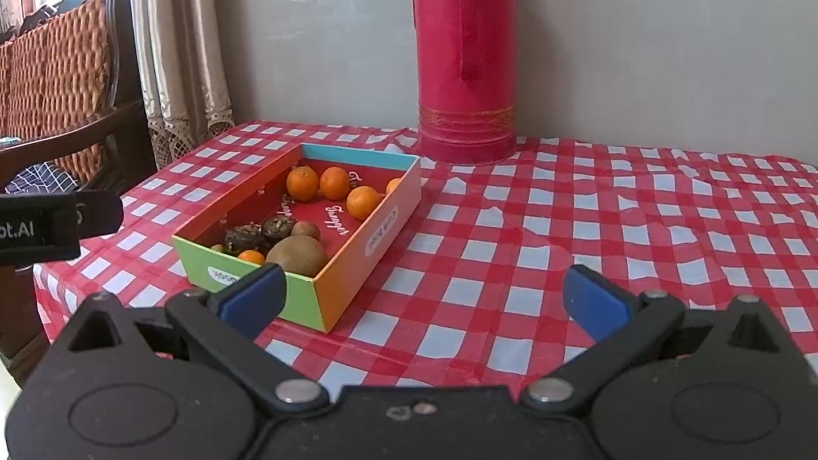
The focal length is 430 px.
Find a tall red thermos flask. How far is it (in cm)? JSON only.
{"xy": [465, 36], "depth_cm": 51.5}
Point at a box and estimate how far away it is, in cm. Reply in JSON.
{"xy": [345, 283], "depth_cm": 34.0}
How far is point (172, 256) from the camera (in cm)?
40.6
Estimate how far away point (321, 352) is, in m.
0.301
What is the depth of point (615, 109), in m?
0.651
